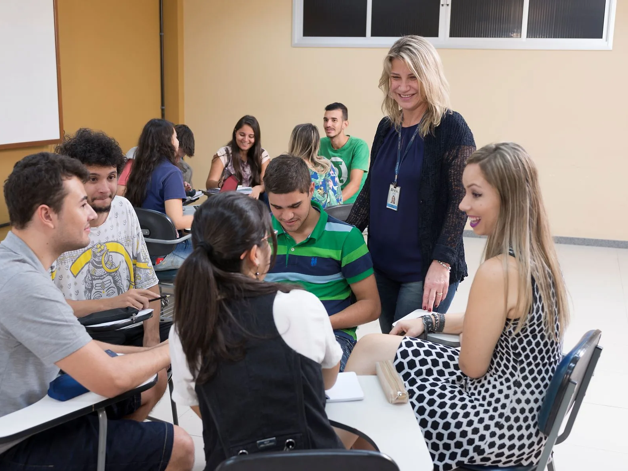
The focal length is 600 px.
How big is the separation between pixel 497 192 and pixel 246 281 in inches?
29.9

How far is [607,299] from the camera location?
4426 mm

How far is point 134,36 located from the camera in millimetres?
5919

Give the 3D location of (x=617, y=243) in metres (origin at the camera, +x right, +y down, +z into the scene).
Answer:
(3.05, 0.08, 6.03)

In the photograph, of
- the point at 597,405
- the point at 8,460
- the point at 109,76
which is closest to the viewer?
the point at 8,460

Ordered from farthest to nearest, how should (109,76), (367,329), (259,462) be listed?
(109,76)
(367,329)
(259,462)

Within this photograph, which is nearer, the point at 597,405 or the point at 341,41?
the point at 597,405

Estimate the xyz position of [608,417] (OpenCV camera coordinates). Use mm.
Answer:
(1358, 838, 2772)

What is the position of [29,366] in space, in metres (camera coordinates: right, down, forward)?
(-0.70, 0.32, 1.48)

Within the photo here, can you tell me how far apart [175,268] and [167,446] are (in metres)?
1.78

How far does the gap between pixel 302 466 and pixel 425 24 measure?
18.8 feet

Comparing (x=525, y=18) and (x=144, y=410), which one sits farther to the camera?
(x=525, y=18)

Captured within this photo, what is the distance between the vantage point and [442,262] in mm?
2055

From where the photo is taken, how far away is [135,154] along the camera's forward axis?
3.47 m

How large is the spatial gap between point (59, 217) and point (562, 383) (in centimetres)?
132

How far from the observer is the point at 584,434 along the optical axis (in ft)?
8.61

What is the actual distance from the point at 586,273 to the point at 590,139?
5.07 ft

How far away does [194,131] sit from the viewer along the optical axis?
6.76 metres

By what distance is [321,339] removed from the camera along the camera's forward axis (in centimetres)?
124

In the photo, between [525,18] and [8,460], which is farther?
[525,18]

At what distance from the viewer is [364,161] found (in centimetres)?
477

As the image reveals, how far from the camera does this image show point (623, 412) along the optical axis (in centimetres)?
281

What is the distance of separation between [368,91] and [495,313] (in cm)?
511
